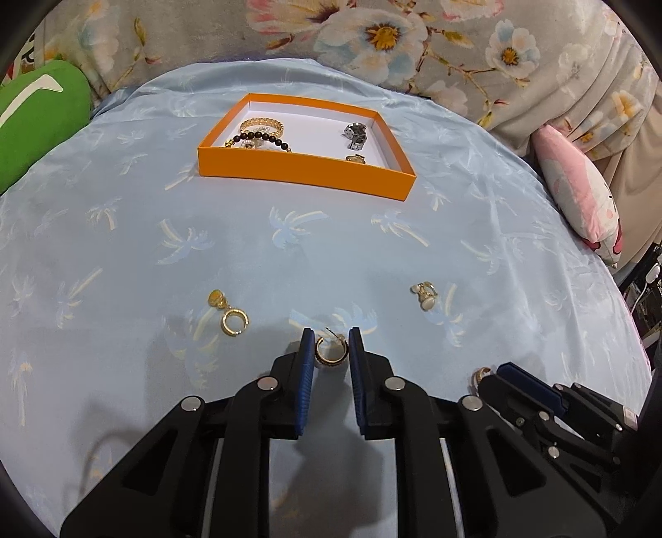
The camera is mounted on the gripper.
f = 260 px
The distance from the camera to the point at column 523, row 230 is 291 millimeters.
distance from the point at column 523, row 230 to the point at column 440, row 235 is roughly 192 millimeters
The depth offset of the point at column 394, row 118 relative to the point at column 277, row 476 is 291 millimeters.
The distance separating the point at column 277, row 476 and the point at column 128, row 195 is roughly 246 millimeters.
As the crow flies, the point at column 142, row 154 to the point at column 394, row 118 is 392 millimeters.
